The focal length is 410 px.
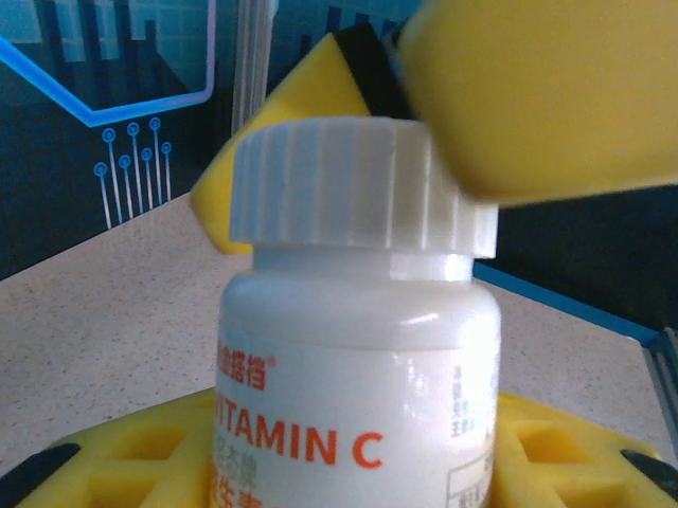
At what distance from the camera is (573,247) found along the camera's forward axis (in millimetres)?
601

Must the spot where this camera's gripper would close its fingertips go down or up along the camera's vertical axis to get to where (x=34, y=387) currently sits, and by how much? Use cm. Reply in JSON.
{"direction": "down", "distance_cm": 8.0}

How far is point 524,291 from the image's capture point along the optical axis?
24.69 inches

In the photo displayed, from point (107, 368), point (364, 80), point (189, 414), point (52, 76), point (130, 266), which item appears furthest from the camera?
point (130, 266)

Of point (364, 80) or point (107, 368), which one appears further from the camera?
point (107, 368)

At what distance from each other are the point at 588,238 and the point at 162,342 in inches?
22.61

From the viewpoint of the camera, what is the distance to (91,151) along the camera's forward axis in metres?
0.483

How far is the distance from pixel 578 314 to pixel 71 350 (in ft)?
2.120

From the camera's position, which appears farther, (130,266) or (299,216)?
(130,266)

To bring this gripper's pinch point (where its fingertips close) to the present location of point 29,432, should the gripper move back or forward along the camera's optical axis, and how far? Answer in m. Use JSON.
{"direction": "forward", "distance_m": 0.223}

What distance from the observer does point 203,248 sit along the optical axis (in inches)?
21.86

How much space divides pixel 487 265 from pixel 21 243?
630mm

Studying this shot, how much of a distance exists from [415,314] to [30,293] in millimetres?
510

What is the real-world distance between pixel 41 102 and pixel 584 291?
737mm

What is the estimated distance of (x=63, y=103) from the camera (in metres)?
0.432

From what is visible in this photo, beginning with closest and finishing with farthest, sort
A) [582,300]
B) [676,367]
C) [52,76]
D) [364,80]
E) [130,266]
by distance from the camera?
1. [364,80]
2. [52,76]
3. [130,266]
4. [676,367]
5. [582,300]

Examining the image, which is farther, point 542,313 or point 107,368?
point 542,313

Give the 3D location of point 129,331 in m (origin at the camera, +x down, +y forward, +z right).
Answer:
(0.079, 0.414, -0.212)

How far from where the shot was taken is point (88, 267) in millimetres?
480

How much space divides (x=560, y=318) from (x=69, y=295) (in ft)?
2.024

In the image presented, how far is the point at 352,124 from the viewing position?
47 millimetres

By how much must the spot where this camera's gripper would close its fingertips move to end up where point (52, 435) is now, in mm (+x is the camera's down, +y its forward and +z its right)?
(107, 224, -224)

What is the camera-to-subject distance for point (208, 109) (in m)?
0.642

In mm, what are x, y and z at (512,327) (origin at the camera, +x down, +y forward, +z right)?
(97, 538, 227)

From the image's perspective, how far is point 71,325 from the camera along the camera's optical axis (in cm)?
40.7

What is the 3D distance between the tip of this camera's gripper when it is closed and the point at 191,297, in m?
0.416

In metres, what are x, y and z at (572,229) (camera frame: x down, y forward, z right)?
(-0.035, 0.591, 0.337)
